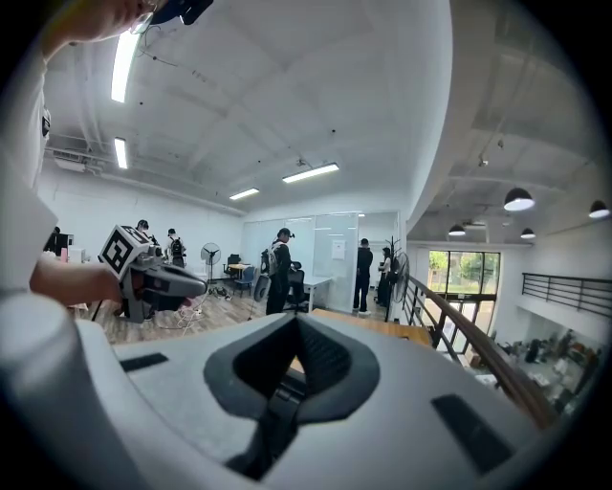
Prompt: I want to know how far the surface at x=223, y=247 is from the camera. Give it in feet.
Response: 16.2 feet or so.

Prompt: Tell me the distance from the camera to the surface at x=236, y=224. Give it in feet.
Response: It's about 17.4 feet away.

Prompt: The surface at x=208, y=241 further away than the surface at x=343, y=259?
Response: Yes.

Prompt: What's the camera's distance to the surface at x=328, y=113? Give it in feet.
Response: Its depth is about 6.5 feet.

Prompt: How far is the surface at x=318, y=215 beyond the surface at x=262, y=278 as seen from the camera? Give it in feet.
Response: My estimate is 4.8 feet.

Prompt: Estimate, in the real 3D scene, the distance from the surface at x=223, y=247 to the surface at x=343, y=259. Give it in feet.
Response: approx 13.8 feet

